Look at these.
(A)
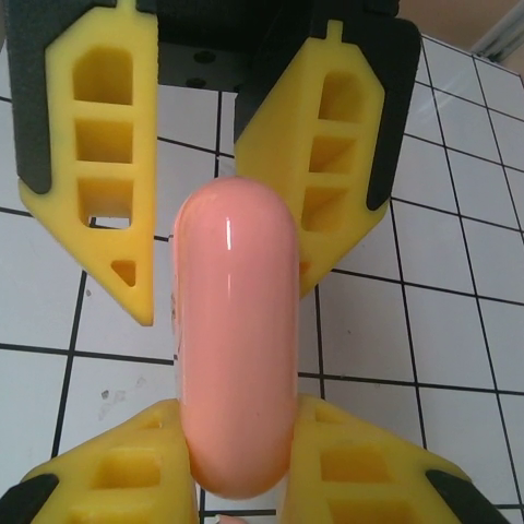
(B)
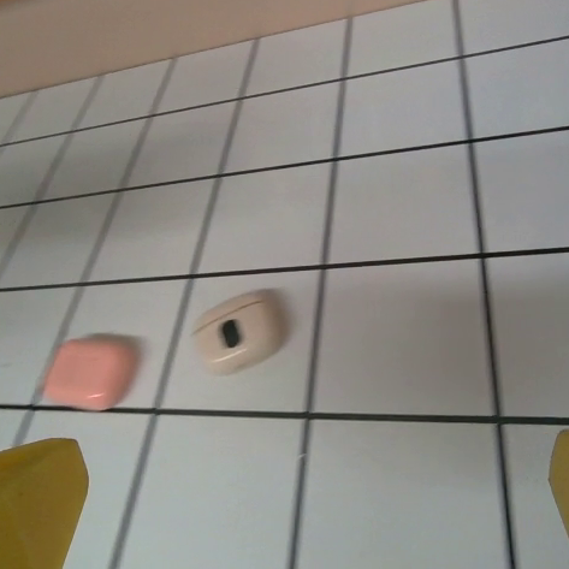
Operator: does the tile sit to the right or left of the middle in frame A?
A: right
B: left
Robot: B
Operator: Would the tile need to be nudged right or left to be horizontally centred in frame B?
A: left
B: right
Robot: A
